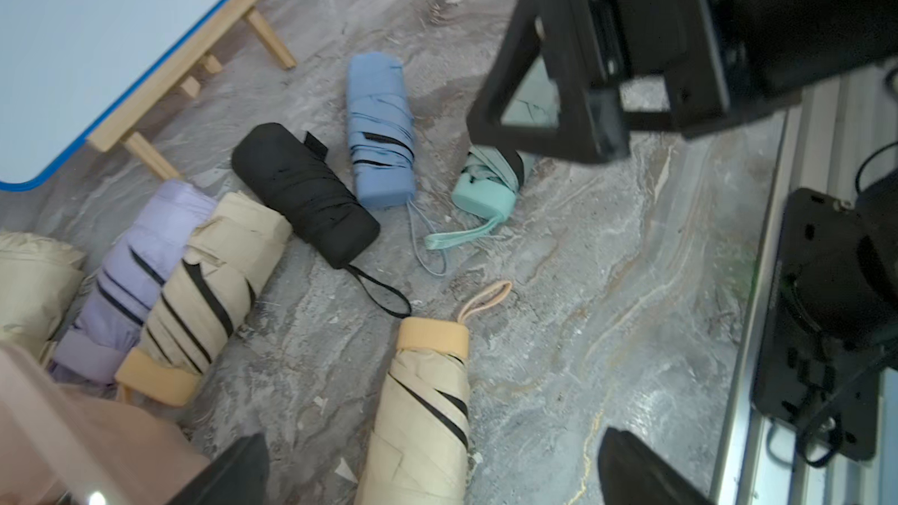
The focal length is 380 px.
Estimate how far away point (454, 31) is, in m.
0.456
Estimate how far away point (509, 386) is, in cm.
28.2
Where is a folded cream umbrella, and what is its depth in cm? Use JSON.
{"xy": [423, 384], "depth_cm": 25.1}
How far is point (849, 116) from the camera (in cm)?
37.8
